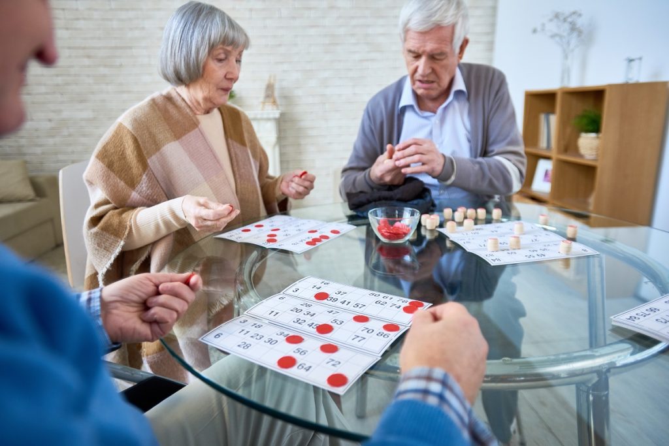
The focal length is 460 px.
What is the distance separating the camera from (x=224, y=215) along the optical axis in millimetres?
1185

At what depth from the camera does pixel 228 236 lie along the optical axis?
1.35m

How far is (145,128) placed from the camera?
55.9 inches

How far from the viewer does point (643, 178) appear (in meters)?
2.46

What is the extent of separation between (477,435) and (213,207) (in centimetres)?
90

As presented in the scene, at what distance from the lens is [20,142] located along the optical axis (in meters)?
4.29

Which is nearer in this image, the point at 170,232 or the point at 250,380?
the point at 250,380

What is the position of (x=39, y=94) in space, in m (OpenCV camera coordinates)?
(-2.71, -1.18, 4.22)

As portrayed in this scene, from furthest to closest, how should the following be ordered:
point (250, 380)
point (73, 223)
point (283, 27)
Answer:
point (283, 27)
point (73, 223)
point (250, 380)

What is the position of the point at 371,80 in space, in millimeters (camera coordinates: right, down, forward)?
(358, -1382, 4449)

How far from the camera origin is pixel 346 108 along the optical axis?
4.51 metres

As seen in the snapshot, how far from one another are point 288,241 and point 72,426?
98 centimetres

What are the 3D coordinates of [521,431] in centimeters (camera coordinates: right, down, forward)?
(62, 69, 151)

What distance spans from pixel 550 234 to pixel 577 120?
1.96 m

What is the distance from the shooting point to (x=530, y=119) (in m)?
3.52

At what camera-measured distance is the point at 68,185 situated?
166 cm

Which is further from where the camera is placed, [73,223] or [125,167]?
[73,223]

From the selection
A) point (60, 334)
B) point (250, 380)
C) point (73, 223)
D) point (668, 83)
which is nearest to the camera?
point (60, 334)

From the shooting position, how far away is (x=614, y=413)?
1624 millimetres

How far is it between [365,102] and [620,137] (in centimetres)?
247

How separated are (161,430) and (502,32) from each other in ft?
14.4

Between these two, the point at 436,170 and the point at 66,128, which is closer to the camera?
the point at 436,170

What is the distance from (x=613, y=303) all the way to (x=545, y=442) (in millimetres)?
841
